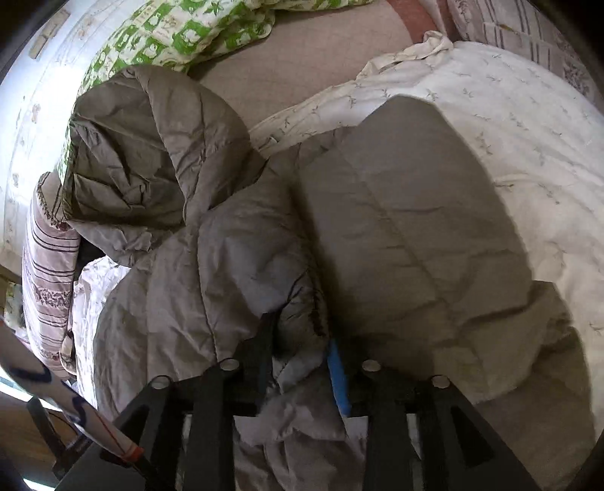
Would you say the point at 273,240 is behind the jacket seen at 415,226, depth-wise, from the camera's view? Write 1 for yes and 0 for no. 1
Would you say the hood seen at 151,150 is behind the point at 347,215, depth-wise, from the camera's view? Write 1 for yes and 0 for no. 1
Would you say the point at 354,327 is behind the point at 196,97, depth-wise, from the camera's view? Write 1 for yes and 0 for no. 0
